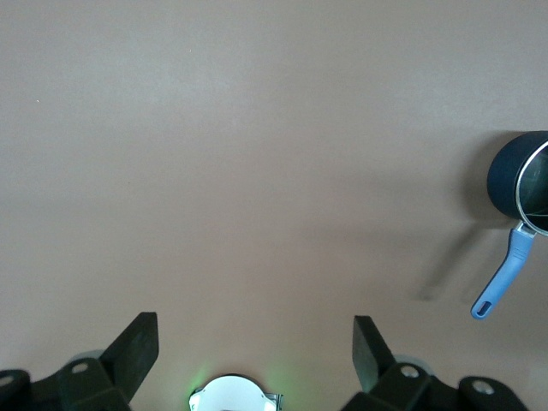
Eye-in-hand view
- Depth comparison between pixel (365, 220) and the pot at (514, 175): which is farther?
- pixel (365, 220)
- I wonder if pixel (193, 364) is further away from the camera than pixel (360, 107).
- yes
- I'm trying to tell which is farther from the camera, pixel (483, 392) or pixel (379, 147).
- pixel (379, 147)
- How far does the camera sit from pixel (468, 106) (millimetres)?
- 568 millimetres
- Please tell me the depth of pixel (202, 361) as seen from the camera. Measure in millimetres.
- 709 millimetres
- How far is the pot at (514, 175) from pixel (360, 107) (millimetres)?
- 266 millimetres
